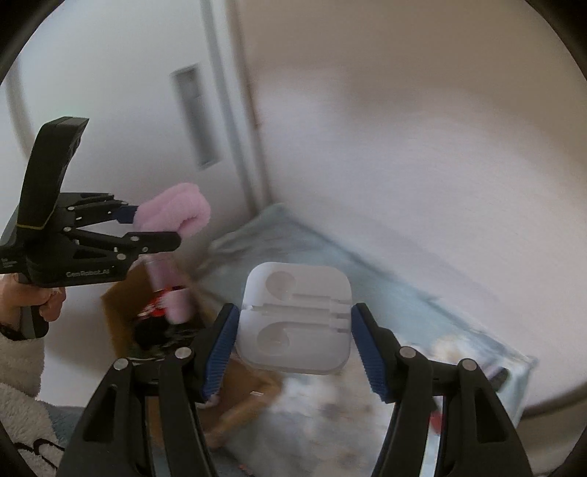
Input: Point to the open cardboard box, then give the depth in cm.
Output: (x=121, y=312), 36.2 cm
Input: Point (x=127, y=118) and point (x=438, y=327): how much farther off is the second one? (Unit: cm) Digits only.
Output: 7.8
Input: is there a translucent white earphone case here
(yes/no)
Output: yes
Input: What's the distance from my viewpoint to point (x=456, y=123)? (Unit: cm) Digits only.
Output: 17.0
